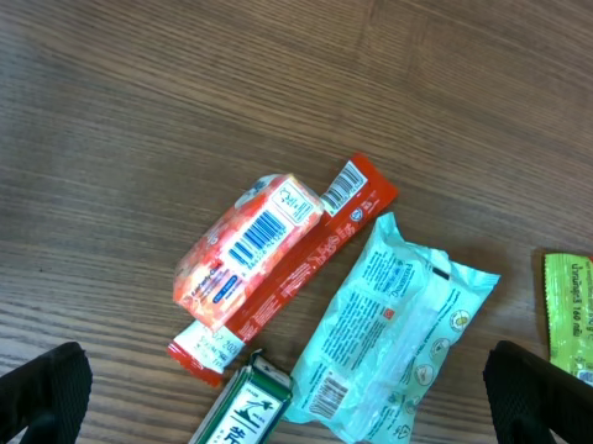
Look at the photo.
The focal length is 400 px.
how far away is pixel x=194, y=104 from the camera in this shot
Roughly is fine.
21 cm
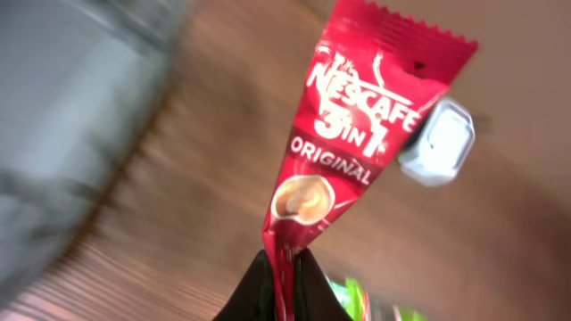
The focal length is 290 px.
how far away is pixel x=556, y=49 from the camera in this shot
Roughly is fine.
42 cm
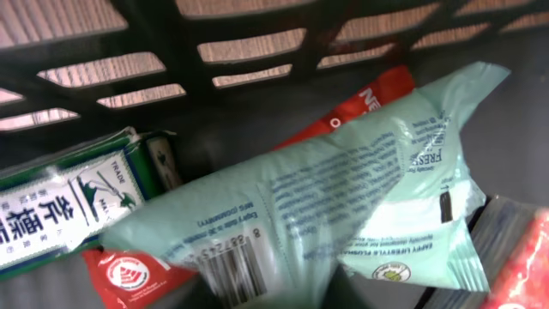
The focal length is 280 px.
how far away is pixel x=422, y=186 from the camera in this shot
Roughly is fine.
9 cm
